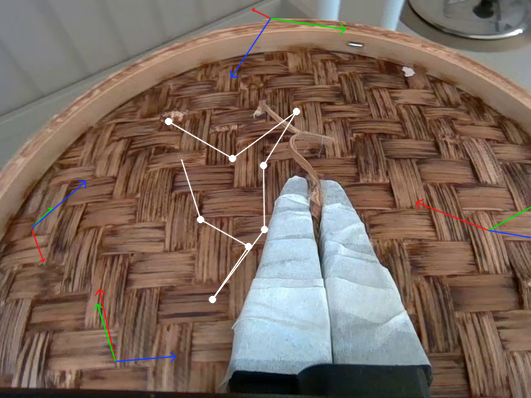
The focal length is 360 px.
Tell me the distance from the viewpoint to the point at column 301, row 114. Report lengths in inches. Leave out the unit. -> 7.9
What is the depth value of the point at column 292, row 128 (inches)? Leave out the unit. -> 7.7
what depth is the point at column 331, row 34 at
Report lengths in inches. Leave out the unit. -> 9.0
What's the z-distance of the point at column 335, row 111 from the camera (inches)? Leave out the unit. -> 7.9
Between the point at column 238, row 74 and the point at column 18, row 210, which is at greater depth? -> point at column 238, row 74
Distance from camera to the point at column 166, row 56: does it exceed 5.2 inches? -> yes
